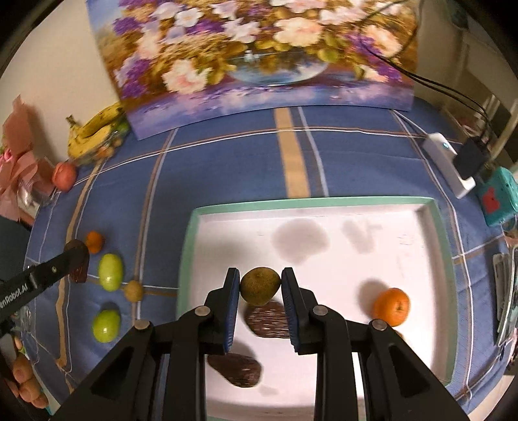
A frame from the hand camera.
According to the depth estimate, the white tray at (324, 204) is 0.20 m from the camera.
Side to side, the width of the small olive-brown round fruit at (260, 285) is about 0.03 m.
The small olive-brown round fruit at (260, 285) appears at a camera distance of 0.11 m.
